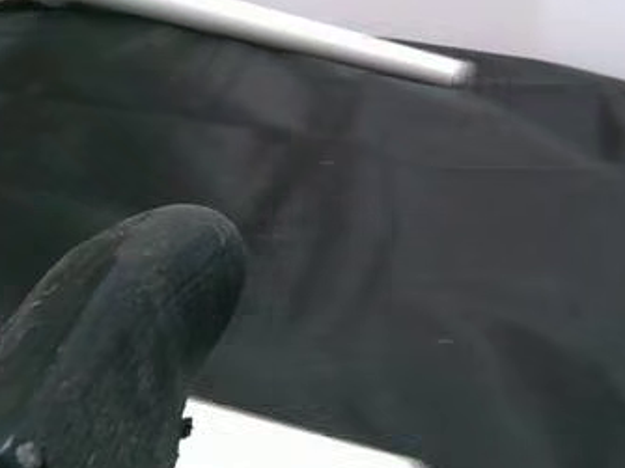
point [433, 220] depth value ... 36 centimetres.
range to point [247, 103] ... 47 centimetres.
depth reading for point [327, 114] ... 47 centimetres.
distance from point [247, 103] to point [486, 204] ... 18 centimetres.
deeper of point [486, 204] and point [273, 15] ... Point [273, 15].
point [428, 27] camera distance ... 71 centimetres.
